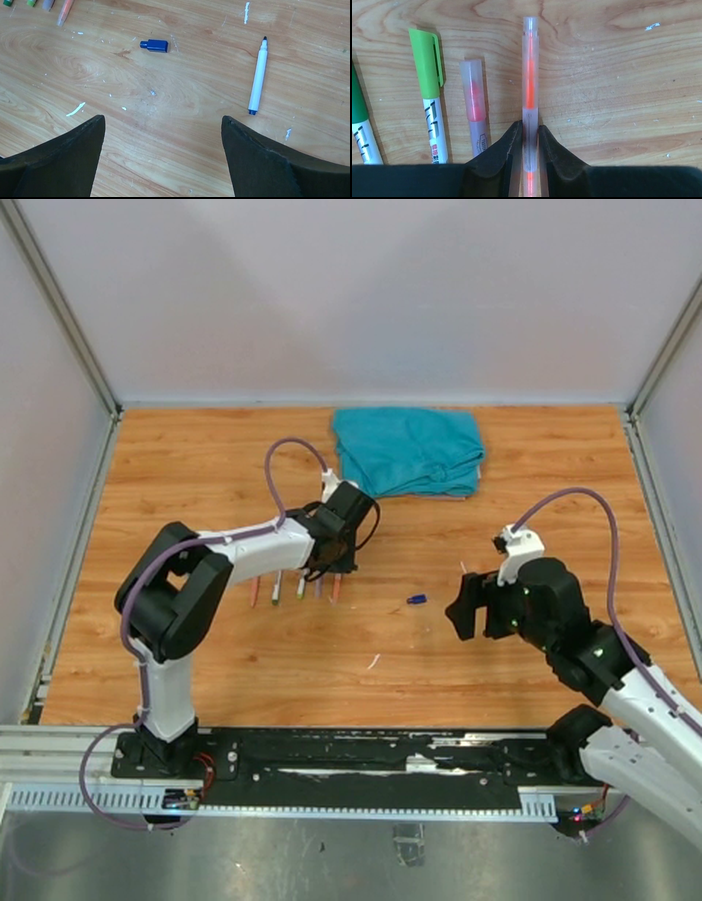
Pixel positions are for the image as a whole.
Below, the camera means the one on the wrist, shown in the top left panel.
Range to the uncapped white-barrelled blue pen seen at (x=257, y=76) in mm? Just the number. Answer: 243
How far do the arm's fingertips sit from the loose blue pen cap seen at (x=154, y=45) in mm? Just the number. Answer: 142
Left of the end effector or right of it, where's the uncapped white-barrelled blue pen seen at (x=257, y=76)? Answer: right
